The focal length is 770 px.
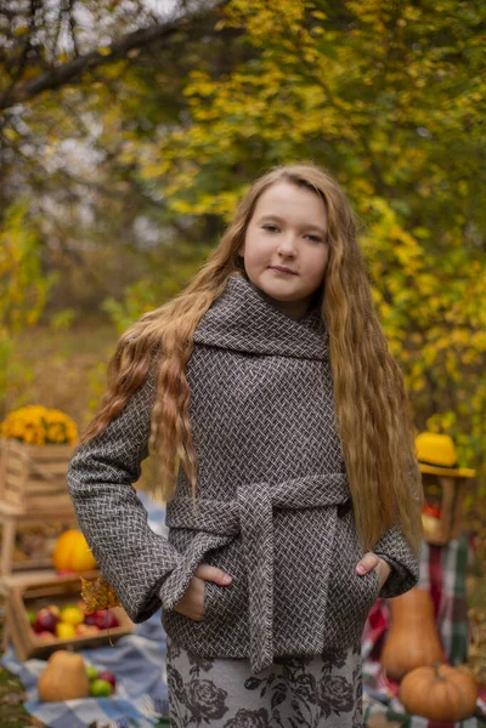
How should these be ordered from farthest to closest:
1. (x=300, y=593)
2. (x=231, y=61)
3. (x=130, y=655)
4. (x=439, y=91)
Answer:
(x=231, y=61) → (x=130, y=655) → (x=439, y=91) → (x=300, y=593)

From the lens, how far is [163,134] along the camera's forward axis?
19.4ft

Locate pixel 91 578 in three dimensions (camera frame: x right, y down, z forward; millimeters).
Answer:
(-722, 1023, 3684)

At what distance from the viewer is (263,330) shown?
1904mm

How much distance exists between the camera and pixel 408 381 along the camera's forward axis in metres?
4.12

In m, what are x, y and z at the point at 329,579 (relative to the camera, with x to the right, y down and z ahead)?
(0.21, 0.51, 1.83)

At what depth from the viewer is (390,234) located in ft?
11.8

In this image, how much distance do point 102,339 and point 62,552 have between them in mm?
10524

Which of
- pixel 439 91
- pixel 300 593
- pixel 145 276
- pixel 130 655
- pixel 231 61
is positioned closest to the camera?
pixel 300 593

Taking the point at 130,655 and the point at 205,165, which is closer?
the point at 130,655

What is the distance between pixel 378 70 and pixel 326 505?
6.53 ft

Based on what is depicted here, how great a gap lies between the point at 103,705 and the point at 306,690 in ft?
5.08

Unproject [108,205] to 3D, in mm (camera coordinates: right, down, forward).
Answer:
(-1417, -1673, 8148)

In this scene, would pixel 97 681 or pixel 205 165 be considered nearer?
pixel 97 681

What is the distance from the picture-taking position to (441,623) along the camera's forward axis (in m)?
3.58

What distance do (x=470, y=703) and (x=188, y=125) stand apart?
171 inches

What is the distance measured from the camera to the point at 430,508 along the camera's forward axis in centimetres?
349

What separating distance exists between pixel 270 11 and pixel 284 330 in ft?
4.99

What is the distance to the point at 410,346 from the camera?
4.62m

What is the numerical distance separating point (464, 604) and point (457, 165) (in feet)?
6.51

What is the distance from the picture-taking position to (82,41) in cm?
365

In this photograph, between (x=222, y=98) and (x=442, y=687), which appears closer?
(x=442, y=687)

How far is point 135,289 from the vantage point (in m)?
5.01
